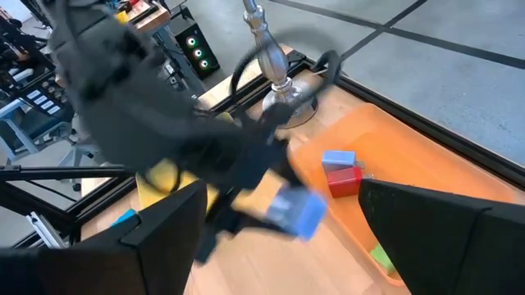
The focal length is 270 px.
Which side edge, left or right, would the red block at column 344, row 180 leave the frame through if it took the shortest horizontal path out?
right
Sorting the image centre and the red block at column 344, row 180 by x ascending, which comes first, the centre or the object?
the centre
